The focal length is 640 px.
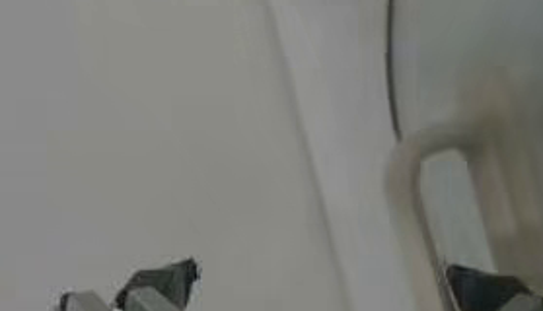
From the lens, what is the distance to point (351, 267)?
564 millimetres

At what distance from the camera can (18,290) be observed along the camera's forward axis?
537 millimetres

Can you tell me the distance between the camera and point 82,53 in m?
0.53

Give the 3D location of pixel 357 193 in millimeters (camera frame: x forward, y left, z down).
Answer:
(502, -67, 29)

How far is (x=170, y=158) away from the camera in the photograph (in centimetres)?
55.0

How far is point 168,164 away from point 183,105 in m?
0.05

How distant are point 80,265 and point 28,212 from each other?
2.39 inches

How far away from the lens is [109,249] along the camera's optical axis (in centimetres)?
54.7

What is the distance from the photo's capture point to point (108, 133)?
54.0 cm

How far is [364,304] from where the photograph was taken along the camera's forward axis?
1.864 feet

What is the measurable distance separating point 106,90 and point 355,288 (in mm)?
274

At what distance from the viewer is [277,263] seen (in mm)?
572

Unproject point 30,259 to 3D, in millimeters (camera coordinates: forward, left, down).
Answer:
(537, 197, 85)

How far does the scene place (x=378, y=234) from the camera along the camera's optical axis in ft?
1.63

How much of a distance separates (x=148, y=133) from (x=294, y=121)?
4.92 inches

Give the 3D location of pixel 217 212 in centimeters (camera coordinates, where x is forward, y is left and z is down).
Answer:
(56.0, 4.6, 4.9)
